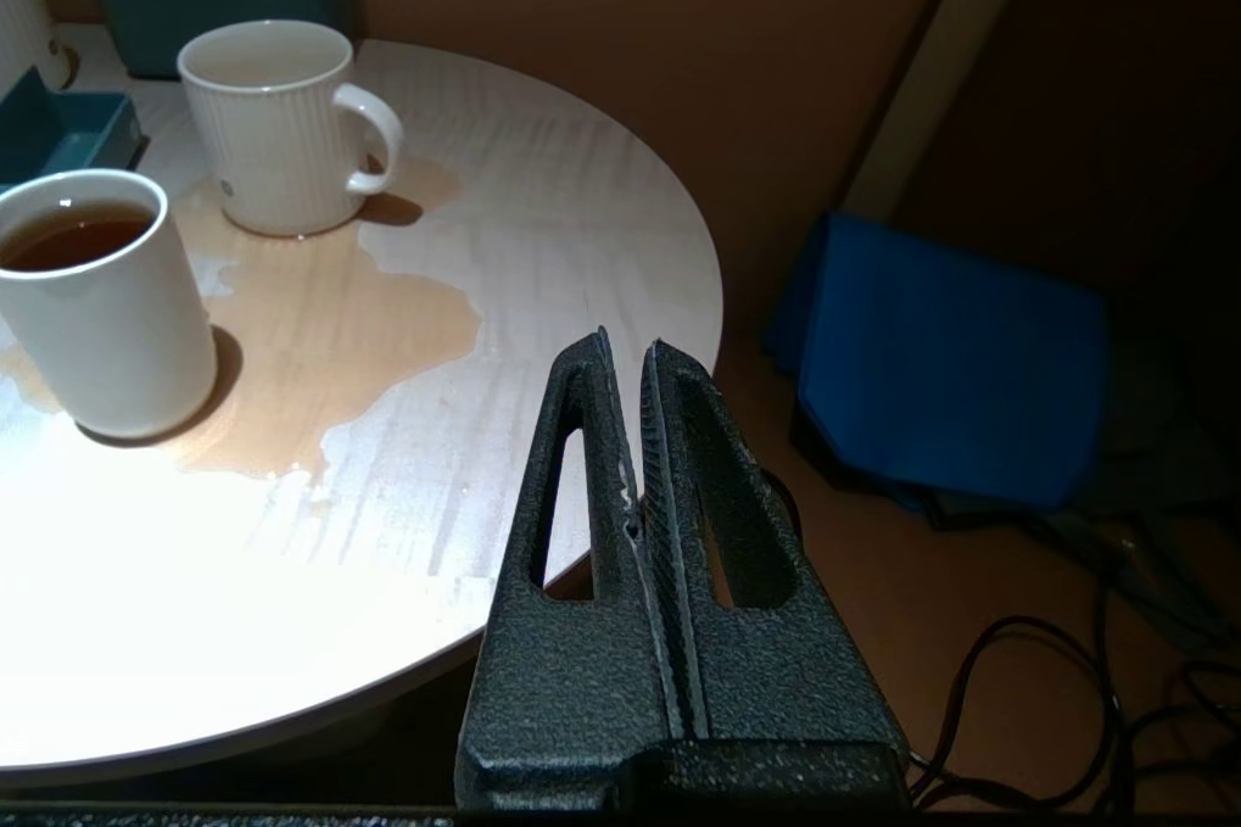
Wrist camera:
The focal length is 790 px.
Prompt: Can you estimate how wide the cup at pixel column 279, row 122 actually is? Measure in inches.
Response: 3.9 inches.

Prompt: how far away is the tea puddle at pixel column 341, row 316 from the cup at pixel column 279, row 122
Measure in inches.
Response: 4.2 inches.

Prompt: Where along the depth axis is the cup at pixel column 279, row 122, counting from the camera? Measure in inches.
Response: 16.3 inches.

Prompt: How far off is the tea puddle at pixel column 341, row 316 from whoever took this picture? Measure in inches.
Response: 16.6 inches.

